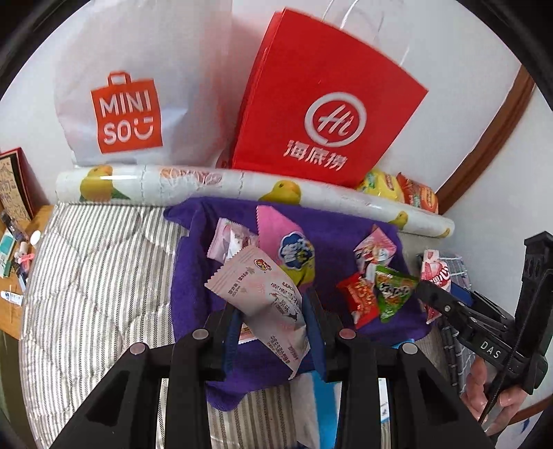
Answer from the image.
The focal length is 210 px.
Q1. Where along the depth axis is point [123, 196], counting from the camera (cm)? A rough figure will do. Just the number.
A1. 21

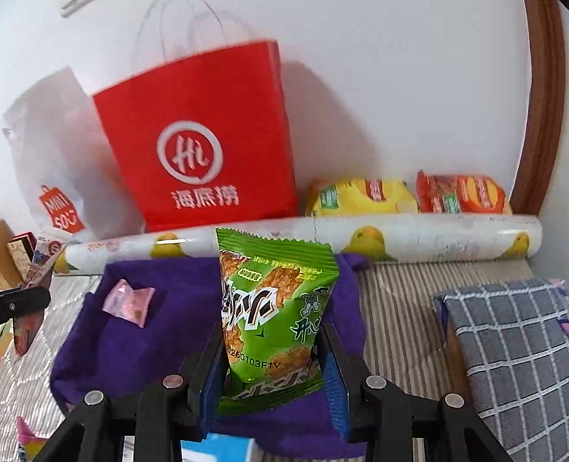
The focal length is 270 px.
Q2. Where along the depth axis is point [189, 241], counting from the camera (cm)? A rough figure will do. Just the number.
A2. 32

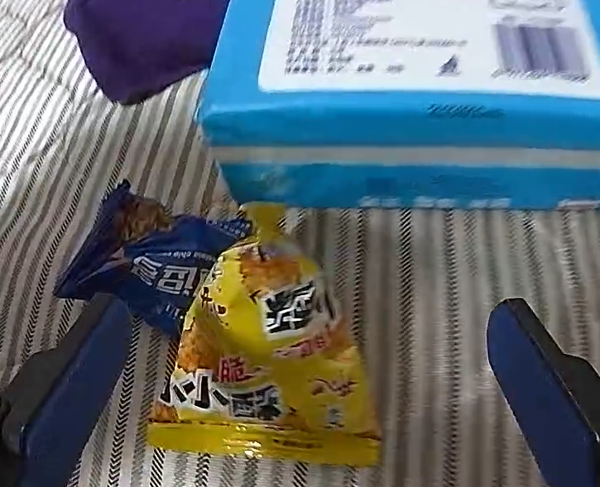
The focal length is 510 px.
Q3. Where along the depth axis is point [511, 434], counting from the camera (cm)? A rough figure will do. Just the number.
A3. 15

